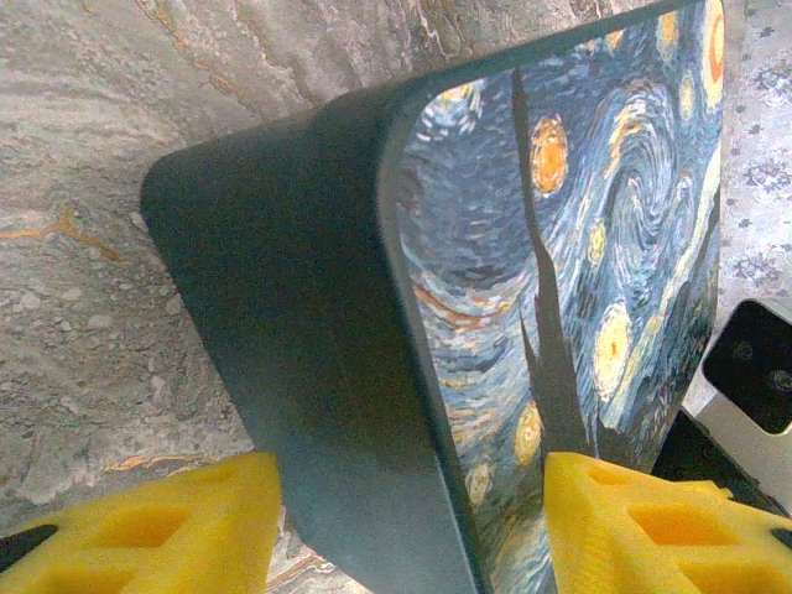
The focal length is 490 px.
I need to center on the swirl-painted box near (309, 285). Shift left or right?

left

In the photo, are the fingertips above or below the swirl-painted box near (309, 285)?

below

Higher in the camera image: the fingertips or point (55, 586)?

the fingertips

